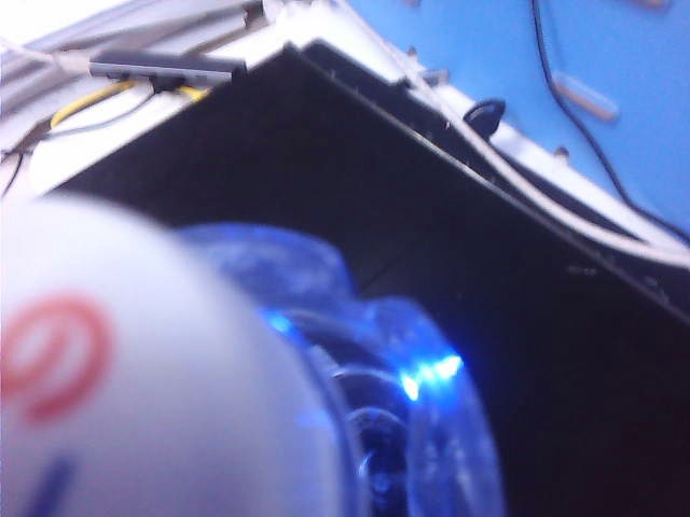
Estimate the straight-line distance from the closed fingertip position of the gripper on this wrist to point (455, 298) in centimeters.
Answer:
14.1

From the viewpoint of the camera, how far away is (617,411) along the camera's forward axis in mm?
191

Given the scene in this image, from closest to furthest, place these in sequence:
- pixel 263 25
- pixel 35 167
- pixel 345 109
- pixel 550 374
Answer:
1. pixel 550 374
2. pixel 345 109
3. pixel 35 167
4. pixel 263 25

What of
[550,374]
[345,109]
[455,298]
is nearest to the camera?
[550,374]

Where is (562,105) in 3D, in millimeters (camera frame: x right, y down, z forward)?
(118, -85, 275)

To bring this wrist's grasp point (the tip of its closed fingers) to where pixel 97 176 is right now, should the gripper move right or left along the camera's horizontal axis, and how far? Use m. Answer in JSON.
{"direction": "left", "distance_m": 0.139}

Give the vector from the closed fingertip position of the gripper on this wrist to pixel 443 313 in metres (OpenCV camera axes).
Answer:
(0.050, -0.012, 0.123)

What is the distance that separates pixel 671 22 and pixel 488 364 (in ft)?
0.54

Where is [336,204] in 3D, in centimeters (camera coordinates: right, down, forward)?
(-0.8, -2.8, 26.0)

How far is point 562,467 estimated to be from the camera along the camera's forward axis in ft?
0.60

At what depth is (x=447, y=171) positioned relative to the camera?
26.5 centimetres

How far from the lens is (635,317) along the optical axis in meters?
0.21

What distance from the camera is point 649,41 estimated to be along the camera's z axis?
8.69 inches

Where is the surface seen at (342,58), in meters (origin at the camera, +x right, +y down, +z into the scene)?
(-0.006, -0.134, 0.331)

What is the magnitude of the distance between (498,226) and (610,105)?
0.09 m

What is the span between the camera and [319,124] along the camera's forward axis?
296 millimetres

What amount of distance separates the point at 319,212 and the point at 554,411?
144 mm

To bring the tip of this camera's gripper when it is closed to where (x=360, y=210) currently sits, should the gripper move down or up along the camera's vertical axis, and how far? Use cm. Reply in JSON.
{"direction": "up", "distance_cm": 6.2}

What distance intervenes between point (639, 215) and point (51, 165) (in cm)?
36.9

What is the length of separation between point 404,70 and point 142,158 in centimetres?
18.4

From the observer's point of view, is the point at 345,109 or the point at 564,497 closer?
the point at 564,497

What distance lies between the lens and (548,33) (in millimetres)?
262

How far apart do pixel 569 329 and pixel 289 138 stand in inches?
7.24

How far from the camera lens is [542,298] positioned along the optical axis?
0.22 meters

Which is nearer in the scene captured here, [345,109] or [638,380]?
[638,380]

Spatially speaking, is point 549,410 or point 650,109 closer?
point 549,410

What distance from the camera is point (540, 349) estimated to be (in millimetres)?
207
